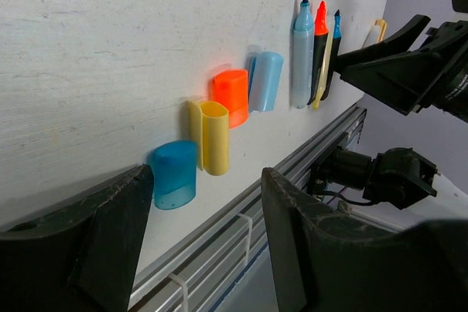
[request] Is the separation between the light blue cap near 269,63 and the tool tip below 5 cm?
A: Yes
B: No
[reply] B
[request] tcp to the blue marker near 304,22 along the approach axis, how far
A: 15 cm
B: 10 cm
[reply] A
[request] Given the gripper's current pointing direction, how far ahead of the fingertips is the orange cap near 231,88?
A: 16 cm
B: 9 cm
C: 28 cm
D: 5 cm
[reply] D
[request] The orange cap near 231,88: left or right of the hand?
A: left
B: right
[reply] B
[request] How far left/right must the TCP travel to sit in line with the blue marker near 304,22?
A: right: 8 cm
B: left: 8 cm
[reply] A
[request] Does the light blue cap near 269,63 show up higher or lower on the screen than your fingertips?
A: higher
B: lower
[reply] A
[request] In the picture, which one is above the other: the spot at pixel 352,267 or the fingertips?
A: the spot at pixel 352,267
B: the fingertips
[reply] B
